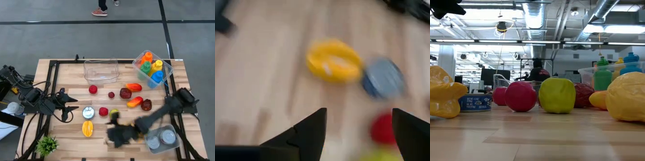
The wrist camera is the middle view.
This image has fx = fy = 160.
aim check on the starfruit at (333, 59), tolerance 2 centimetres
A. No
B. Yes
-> A. No
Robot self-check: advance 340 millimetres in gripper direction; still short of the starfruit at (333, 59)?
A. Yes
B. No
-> B. No
